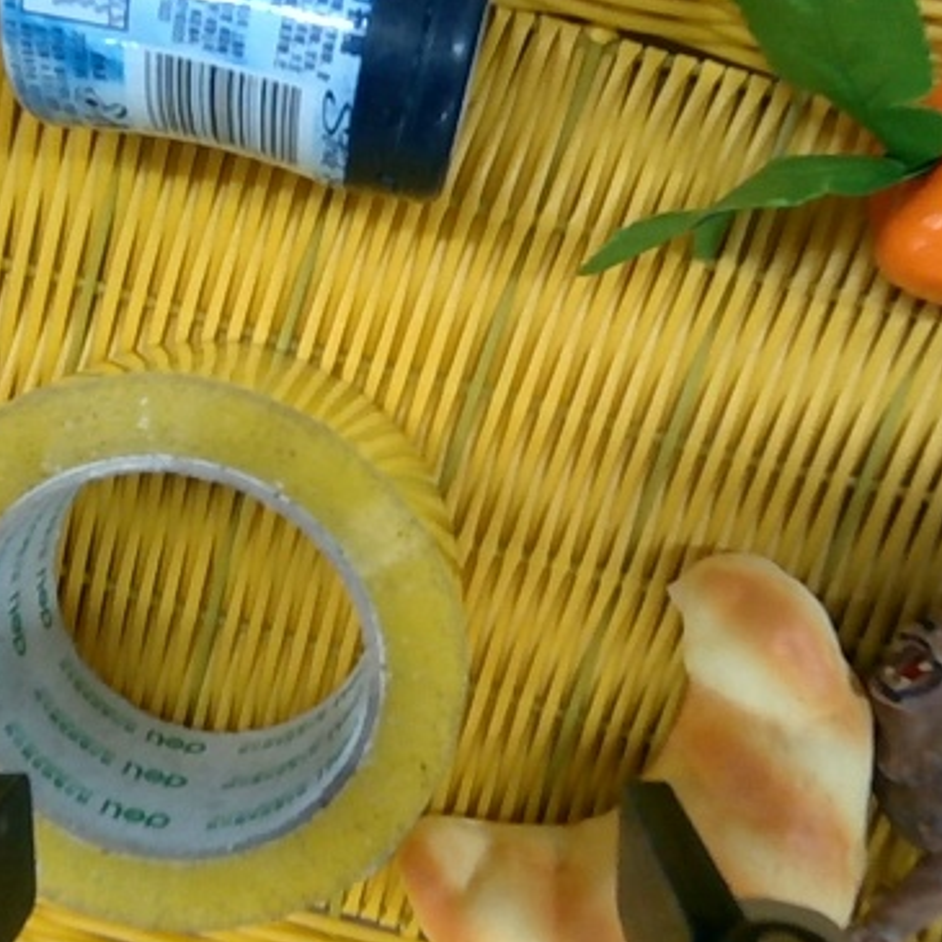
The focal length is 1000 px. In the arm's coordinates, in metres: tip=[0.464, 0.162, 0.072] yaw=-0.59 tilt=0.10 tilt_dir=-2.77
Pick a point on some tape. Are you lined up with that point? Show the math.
Tape: at (179, 829)
Where the gripper would land: (350, 730)
Error right in the picture ≈ -0.036 m
Error up in the picture ≈ -0.027 m
Picture right, in the arm's axes = (cos(yaw), sin(yaw)) = (cos(-0.59), sin(-0.59)) = (0.831, -0.556)
Picture up, in the arm's axes = (-sin(yaw), cos(yaw)) = (0.556, 0.831)
Move = error right · picture right + error up · picture up = -0.036 · (0.831, -0.556) + (-0.027) · (0.556, 0.831) = (-0.045, -0.002) m
New position = tip + move = (0.464, 0.162) + (-0.045, -0.002) = (0.419, 0.160) m
Distance to move = √((-0.045)² + (-0.002)²) = 0.045 m
Lined up (within 0.02 m)? 0.045 ≥ 0.02, so no
